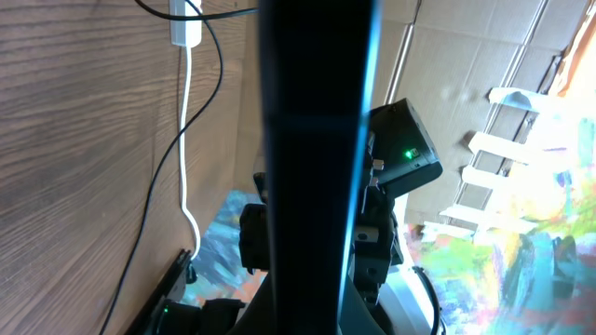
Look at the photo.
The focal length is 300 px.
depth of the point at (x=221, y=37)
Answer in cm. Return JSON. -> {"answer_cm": 64.7}
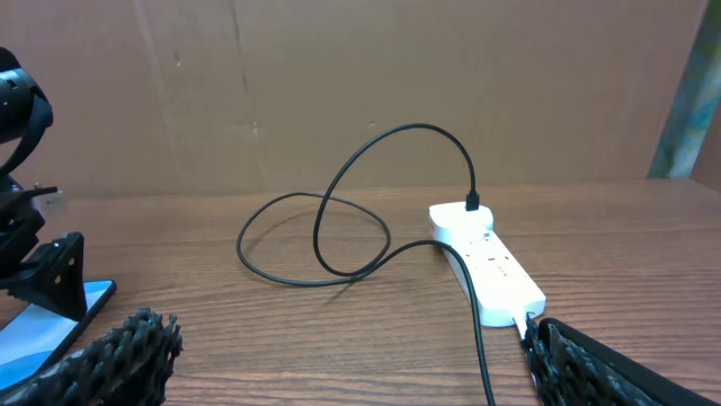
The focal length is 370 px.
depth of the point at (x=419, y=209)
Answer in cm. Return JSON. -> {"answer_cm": 55.2}
